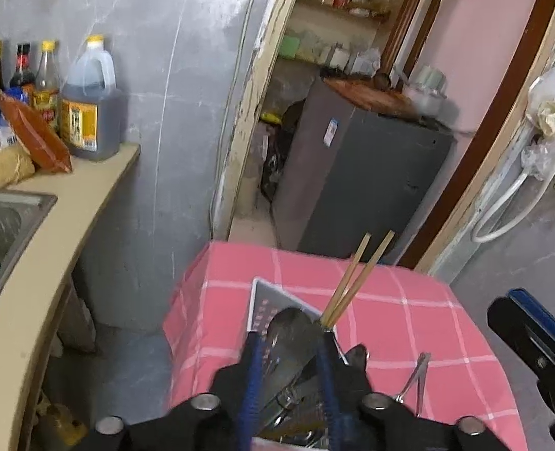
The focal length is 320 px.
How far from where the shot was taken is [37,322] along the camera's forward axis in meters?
0.285

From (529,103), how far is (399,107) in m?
0.543

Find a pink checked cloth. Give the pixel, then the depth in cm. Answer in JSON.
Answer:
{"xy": [423, 314], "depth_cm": 45.7}

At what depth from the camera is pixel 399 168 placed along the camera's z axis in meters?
1.203

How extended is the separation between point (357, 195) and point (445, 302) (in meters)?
0.802

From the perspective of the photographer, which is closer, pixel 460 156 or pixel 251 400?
pixel 251 400

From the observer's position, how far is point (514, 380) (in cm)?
65.3

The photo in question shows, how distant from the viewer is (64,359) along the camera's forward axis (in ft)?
2.919

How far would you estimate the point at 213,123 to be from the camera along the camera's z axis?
0.659 metres

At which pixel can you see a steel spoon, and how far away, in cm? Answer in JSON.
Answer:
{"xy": [290, 333], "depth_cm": 24.0}

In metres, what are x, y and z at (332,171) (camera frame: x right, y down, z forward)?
(0.204, -0.204, 1.162)

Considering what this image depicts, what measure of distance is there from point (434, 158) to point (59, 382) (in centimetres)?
168.3

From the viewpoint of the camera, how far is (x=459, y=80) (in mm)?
1175

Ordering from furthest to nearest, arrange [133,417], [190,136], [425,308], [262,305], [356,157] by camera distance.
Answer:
[356,157] > [133,417] > [190,136] > [425,308] > [262,305]

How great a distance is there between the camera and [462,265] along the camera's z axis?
988 mm

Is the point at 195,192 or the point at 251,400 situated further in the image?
the point at 195,192

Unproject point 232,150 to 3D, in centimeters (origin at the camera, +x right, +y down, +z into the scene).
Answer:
(-10.3, -17.3, 71.3)

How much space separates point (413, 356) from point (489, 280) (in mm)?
676

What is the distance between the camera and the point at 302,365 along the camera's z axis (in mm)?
229
